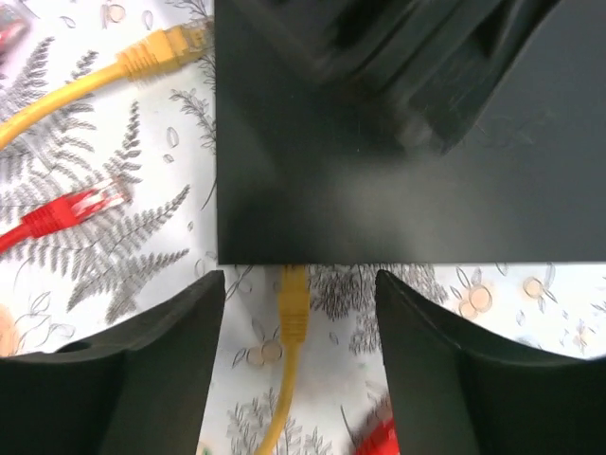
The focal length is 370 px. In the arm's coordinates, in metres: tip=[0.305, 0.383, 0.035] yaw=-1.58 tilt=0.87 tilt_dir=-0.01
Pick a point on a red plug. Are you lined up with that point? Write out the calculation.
Red plug: at (68, 210)
Spot straight below the gripper: (299, 279)
Error right in the picture ≈ -0.097 m
Error up in the picture ≈ 0.028 m
Picture right, in the arm's axes = (cos(yaw), sin(yaw)) = (cos(-1.58), sin(-1.58)) = (-0.009, -1.000)
Picture up, in the arm's axes = (-sin(yaw), cos(yaw)) = (1.000, -0.009)
Move = error right * picture right + error up * picture up = -0.097 * (-0.009, -1.000) + 0.028 * (1.000, -0.009) = (0.029, 0.097) m
Goal = tip + move = (0.305, 0.383) + (0.029, 0.097) = (0.334, 0.480) m
Length of the move = sqrt(0.029^2 + 0.097^2) = 0.101 m
Lined up (within 0.02 m)? 0.101 >= 0.02, so no
